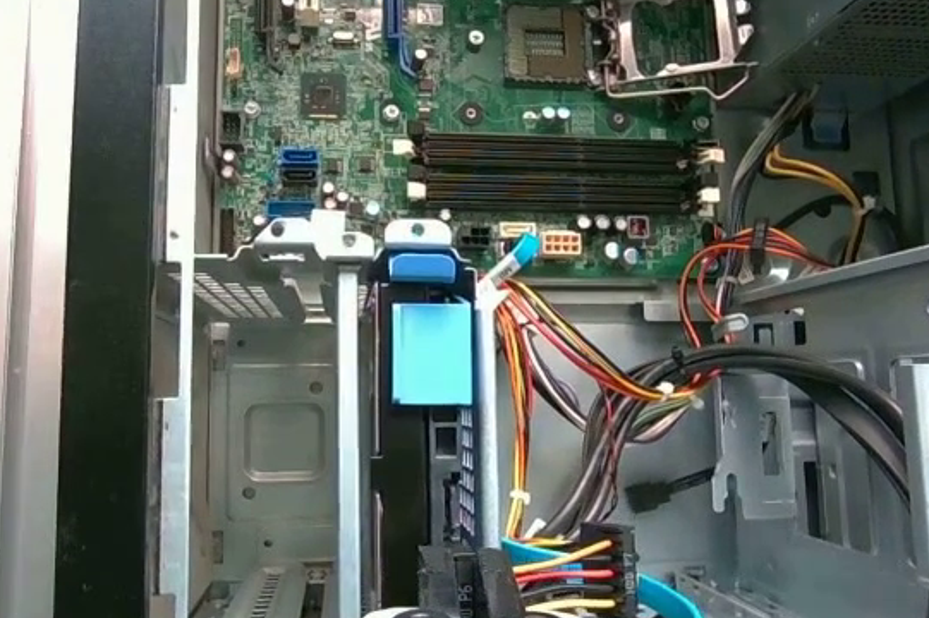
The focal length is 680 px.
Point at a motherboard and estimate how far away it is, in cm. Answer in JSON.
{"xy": [421, 45], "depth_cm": 33.2}
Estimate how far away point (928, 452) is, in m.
0.182
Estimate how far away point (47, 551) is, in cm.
30.8
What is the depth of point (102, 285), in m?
0.151
